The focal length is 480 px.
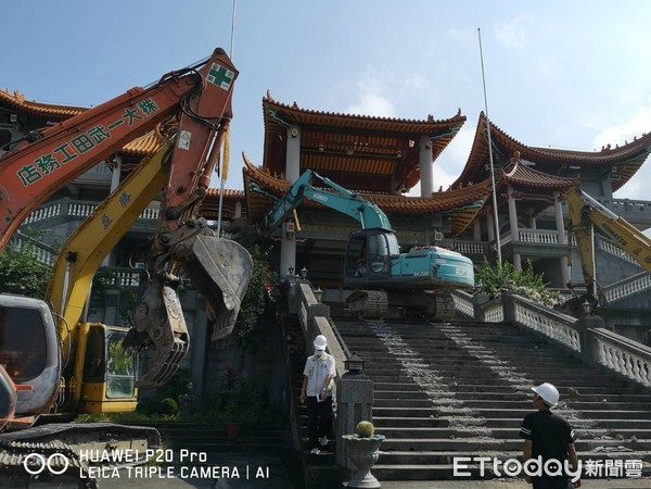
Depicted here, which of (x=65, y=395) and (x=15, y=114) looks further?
(x=15, y=114)

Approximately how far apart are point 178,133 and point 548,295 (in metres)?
14.8

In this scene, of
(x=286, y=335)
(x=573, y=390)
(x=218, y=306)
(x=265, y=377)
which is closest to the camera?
(x=218, y=306)

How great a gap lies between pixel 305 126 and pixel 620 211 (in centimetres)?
1913

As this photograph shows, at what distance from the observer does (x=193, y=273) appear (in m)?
6.19

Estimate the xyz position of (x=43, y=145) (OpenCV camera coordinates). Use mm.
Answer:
(-3783, -1334, 6477)

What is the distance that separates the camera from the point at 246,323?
14.7 meters

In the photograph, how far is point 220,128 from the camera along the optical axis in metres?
7.69

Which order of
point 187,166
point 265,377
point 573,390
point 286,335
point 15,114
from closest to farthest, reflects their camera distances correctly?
point 187,166 → point 573,390 → point 286,335 → point 265,377 → point 15,114

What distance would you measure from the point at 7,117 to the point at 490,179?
908 inches

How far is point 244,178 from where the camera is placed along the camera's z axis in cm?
1858

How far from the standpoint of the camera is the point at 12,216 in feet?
19.9

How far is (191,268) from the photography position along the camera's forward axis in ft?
20.4

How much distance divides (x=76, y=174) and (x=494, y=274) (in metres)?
15.0

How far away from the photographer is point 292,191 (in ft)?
49.0

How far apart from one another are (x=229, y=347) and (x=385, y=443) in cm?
899

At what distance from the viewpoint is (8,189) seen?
6.13 metres

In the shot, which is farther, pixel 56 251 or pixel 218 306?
pixel 56 251

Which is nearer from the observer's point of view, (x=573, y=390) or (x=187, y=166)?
(x=187, y=166)

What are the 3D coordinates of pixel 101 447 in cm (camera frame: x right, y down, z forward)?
(-311, 281, 670)

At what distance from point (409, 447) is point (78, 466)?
4553 mm

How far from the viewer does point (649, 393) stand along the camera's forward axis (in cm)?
995

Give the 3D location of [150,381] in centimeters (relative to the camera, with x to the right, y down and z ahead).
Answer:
(-205, 160, 564)
